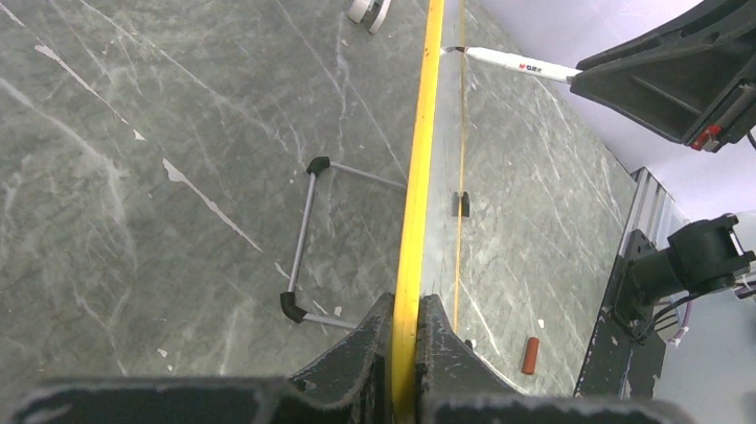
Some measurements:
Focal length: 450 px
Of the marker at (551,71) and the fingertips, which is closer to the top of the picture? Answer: The marker at (551,71) is closer to the top edge than the fingertips.
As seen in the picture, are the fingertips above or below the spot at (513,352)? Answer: In the picture, the fingertips are above the spot at (513,352).
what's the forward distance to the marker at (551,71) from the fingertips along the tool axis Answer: Looks like 19.8 centimetres.
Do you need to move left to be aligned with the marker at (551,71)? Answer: no
